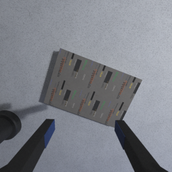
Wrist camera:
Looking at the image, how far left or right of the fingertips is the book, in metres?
right by 0.014
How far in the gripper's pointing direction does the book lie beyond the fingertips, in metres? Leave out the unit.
0.134
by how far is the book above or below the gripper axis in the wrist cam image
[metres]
up by 0.014
